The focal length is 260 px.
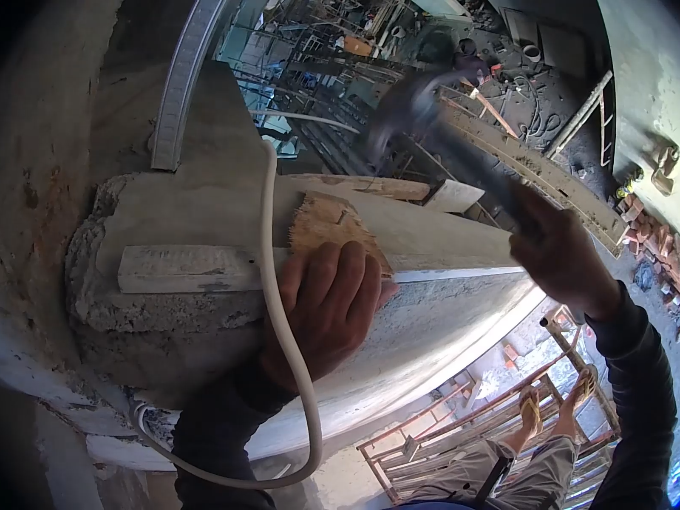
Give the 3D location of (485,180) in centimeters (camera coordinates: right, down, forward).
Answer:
(12.4, -6.5, 19.4)

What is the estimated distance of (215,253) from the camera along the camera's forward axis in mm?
175

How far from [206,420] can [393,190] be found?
0.659 m

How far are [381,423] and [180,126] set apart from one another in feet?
10.058

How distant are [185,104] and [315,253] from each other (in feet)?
0.761

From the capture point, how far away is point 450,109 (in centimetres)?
110.1

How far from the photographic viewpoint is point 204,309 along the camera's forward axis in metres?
0.173

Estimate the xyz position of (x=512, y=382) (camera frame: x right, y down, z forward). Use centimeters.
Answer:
(188.5, 140.5, 217.0)

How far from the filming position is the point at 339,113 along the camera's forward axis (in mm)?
2119

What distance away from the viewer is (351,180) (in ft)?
1.920

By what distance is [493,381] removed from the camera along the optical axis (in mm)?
2366

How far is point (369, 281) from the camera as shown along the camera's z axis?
0.639 ft

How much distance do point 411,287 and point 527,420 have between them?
1029mm

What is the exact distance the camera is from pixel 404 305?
326 mm

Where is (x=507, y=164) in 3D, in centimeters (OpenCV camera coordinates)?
(72.2, -40.2, 91.7)

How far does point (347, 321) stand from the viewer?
185mm

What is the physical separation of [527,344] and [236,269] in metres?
2.988
